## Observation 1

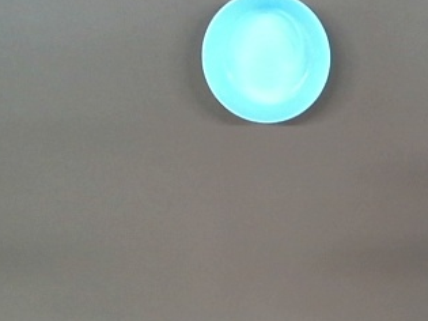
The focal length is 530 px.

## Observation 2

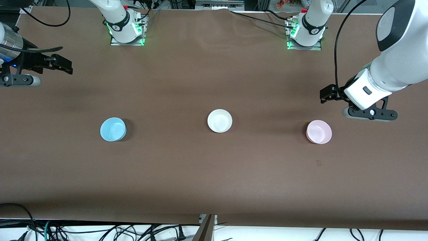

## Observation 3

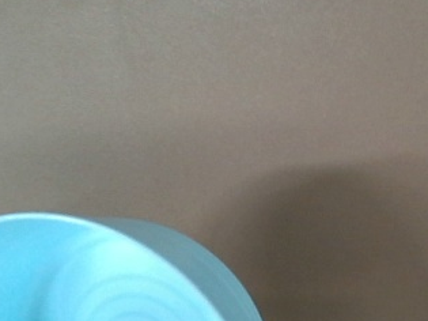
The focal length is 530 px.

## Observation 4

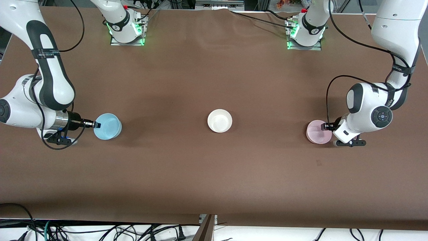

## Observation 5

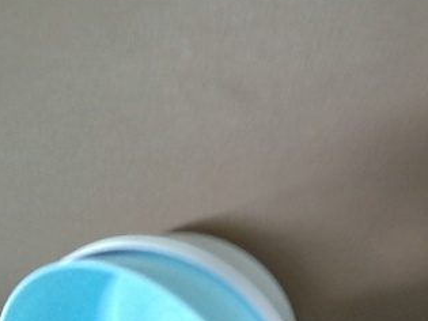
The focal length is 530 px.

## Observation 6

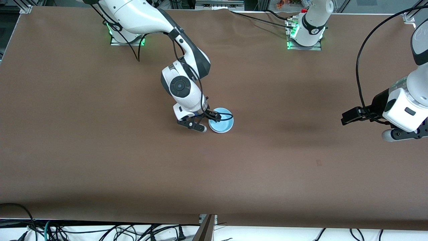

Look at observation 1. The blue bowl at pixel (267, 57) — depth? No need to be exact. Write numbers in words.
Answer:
twenty-one inches
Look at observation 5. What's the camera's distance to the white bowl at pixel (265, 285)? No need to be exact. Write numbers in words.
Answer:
nine inches
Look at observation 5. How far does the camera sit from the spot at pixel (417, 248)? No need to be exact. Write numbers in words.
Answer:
eight inches
